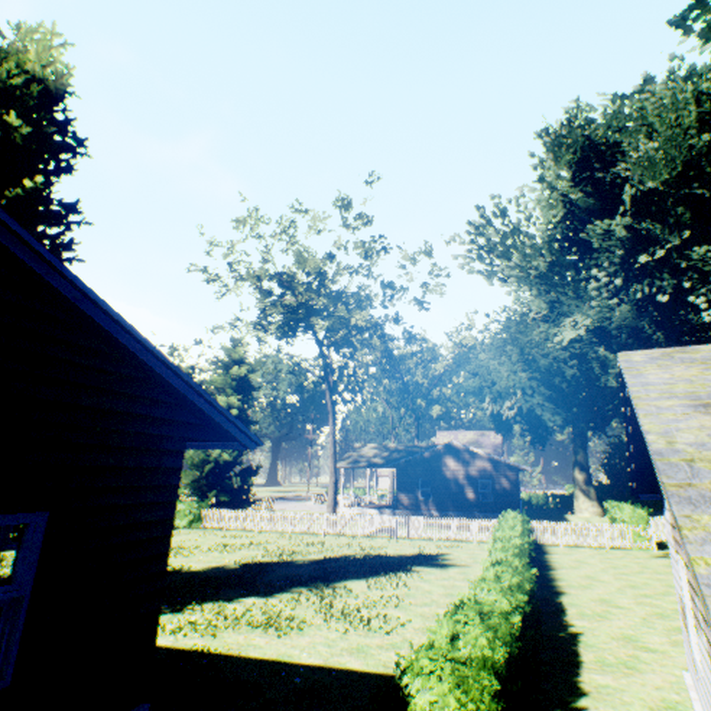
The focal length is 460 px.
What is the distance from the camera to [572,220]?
54.7 ft

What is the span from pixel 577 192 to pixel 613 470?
1938 inches

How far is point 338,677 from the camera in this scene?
1023 cm

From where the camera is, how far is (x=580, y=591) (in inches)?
667

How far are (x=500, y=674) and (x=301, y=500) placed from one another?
66.9 m

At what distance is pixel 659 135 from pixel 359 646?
53.4ft

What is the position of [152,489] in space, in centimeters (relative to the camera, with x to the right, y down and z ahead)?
(-281, 185, 697)

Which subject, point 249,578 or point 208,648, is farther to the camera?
point 249,578

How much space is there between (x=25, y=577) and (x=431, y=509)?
36.8m

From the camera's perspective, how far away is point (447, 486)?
3918cm

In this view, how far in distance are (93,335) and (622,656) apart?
12974 mm

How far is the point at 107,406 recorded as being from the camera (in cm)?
627

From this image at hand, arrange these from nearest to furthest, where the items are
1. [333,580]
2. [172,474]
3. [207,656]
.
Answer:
[172,474]
[207,656]
[333,580]

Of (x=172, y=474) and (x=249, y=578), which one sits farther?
(x=249, y=578)

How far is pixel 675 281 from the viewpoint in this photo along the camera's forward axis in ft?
41.6

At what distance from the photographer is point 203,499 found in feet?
133

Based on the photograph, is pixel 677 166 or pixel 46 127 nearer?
pixel 677 166

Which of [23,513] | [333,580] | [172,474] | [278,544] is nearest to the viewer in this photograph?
[23,513]

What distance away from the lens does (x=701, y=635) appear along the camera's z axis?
6634mm

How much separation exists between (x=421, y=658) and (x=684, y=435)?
4.98 metres

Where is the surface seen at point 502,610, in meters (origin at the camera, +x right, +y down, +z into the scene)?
(2.60, 4.41, 8.23)

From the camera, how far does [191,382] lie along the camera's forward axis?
6.84 meters

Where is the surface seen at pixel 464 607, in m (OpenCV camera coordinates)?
(2.13, 4.77, 9.08)
